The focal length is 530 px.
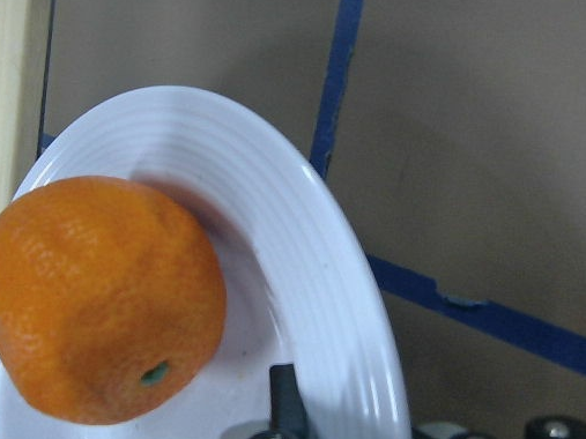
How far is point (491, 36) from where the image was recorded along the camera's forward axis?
0.504 ft

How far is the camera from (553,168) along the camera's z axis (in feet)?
0.477

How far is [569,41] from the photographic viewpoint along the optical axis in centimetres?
14.1

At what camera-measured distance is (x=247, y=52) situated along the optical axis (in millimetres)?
219

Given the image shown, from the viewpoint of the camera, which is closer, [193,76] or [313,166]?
[313,166]

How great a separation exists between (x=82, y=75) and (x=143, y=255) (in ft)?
0.676

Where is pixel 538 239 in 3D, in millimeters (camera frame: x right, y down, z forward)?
(67, 5, 149)

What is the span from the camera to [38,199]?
0.512 feet

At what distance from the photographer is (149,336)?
0.486 feet

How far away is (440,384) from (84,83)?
0.256 meters

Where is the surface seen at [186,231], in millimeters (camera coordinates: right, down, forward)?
(-32, 4, 159)

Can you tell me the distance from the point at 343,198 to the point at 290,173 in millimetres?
61

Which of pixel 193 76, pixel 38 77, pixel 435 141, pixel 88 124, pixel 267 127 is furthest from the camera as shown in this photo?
pixel 38 77

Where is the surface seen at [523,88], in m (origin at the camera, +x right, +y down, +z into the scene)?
(0.064, -0.036, 0.149)

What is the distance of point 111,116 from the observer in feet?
0.589

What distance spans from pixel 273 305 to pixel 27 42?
294mm

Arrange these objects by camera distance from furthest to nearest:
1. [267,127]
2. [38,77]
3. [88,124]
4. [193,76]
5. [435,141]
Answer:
[38,77], [193,76], [88,124], [435,141], [267,127]

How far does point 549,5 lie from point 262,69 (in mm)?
107

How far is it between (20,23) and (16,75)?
0.112 ft

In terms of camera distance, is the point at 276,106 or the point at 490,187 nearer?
the point at 490,187

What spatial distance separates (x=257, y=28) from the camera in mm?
215

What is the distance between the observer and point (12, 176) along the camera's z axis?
0.361 meters

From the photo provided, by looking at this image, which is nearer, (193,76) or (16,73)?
(193,76)
